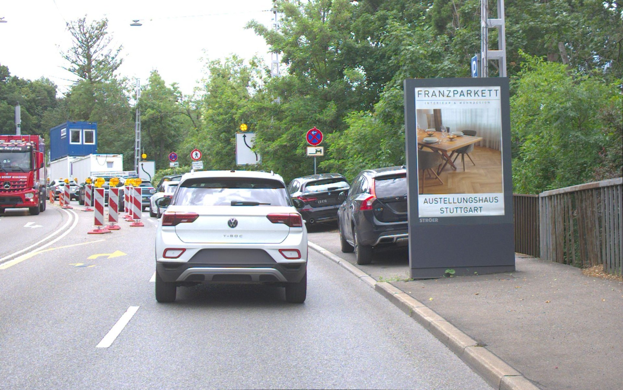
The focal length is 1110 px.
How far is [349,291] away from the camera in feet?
48.2

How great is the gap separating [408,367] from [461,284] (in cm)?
508

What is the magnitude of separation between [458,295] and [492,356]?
4.10 meters

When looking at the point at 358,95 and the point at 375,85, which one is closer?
the point at 358,95

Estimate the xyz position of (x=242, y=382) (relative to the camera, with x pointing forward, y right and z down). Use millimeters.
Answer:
(8184, -492, 1396)

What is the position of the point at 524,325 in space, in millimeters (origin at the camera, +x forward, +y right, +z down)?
(10236, 1978, 1226)

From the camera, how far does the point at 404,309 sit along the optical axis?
12.7m

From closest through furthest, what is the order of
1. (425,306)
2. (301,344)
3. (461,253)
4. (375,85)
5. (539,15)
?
1. (301,344)
2. (425,306)
3. (461,253)
4. (539,15)
5. (375,85)

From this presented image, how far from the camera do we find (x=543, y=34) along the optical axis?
34285 millimetres

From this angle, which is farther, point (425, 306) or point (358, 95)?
point (358, 95)

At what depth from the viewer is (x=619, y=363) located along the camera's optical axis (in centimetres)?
810

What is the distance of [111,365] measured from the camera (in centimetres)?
881

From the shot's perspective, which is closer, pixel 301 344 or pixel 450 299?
pixel 301 344

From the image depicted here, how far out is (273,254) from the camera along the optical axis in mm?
12031

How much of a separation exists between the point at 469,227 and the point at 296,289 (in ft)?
10.4

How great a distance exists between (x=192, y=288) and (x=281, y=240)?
1.29 meters

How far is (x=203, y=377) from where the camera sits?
8.45 m

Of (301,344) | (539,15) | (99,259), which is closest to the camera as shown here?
(301,344)

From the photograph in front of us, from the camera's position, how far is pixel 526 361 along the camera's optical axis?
27.4 feet

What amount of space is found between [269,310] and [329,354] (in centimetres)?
295

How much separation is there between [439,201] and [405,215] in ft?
9.47

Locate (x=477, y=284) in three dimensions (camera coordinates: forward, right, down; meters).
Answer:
(13.85, 2.09, 1.16)

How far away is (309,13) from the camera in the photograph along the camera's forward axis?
148 ft
